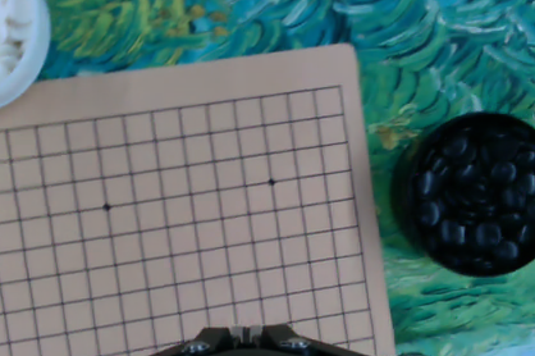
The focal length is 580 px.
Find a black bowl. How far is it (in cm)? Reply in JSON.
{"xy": [478, 194], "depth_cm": 46.5}
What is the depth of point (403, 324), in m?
0.499
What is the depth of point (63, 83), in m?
0.465
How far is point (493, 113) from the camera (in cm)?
45.6
